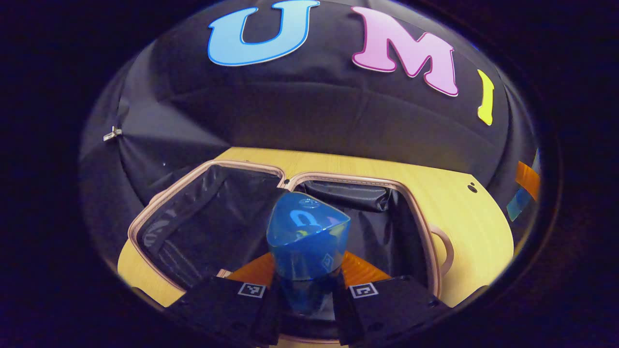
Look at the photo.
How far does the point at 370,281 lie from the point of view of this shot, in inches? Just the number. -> 2.8
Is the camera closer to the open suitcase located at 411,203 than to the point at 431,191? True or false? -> True.
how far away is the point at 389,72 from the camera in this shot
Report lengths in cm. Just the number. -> 26.3
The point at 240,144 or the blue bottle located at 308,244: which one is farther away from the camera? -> point at 240,144
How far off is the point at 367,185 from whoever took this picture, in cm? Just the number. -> 27.3
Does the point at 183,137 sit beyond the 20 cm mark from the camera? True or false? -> True.
